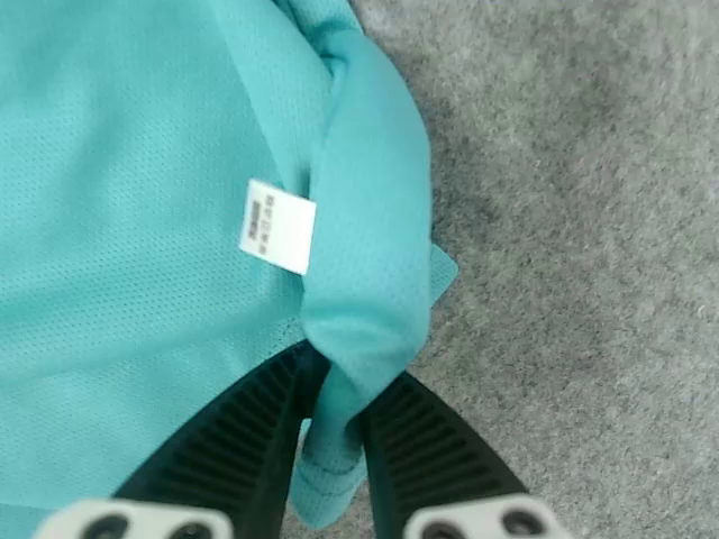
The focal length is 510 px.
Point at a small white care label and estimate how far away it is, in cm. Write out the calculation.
Position in the image: (267, 224)
Edges: (272, 263), (283, 191)
Size in the image = √((283 − 272)² + (263 − 191)²) = 73 px
Real size ≈ 1.8 cm
Depth = focal length × real size / size in the image = 510 × 1.8 / 73 = 12.6 cm
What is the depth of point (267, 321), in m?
0.142
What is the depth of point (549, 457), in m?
0.196
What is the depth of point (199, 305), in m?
0.135
